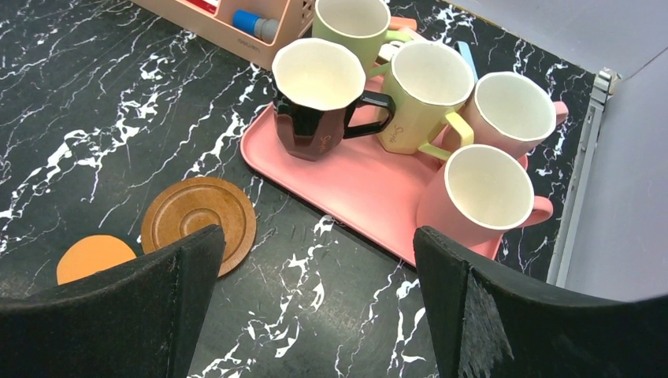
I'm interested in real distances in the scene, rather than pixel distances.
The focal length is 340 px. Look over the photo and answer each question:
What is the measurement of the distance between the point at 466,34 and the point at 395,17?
0.12 meters

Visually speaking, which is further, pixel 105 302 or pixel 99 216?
pixel 99 216

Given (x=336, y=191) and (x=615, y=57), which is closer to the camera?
(x=336, y=191)

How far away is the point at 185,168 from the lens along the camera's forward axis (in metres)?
0.37

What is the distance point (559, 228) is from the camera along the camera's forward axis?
1.366ft

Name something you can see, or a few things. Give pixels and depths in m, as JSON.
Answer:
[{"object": "pink tray", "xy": [354, 190], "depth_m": 0.386}]

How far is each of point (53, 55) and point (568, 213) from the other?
0.66m

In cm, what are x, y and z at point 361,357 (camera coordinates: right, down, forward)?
(2.5, 15.5, 31.9)

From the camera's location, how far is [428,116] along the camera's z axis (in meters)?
0.32

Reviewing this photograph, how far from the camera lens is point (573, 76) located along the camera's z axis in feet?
1.72

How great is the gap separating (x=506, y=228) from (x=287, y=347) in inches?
8.62

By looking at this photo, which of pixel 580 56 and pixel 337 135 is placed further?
pixel 580 56

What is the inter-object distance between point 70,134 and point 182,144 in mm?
118

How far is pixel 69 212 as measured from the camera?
33.5 centimetres

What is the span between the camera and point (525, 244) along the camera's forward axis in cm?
39.6

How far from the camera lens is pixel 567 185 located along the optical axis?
17.23 inches

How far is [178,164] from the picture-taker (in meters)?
0.37

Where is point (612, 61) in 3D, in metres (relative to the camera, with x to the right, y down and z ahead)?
(0.437, -0.207, 0.531)
